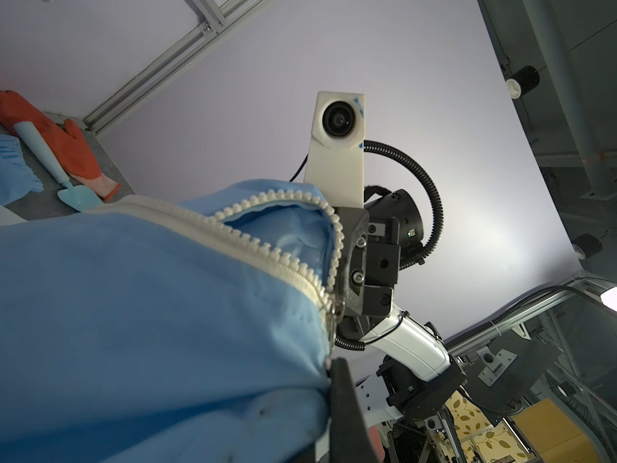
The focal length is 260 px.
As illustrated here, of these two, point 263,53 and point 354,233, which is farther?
point 263,53

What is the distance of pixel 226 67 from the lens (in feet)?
2.074

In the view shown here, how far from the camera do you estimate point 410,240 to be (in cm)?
24.3

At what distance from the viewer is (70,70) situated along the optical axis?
51.2 cm

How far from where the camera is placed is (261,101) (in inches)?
25.60

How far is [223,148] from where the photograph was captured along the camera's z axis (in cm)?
67.9

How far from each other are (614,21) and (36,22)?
310.5cm

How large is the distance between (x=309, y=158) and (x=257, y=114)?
56.6 cm

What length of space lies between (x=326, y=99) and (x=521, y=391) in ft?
2.677

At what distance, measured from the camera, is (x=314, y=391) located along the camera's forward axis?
7.7cm

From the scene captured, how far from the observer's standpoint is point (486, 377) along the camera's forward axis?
724 millimetres

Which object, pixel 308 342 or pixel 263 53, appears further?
pixel 263 53

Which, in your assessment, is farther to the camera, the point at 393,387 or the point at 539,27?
the point at 539,27

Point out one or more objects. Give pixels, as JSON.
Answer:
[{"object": "zipper", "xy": [262, 248]}]

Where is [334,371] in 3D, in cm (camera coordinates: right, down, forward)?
(0.9, 4.2, 8.4)

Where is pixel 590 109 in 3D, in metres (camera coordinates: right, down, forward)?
(2.161, -0.873, 1.901)

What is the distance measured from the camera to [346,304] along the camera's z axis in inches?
5.20

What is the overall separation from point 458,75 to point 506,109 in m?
0.152
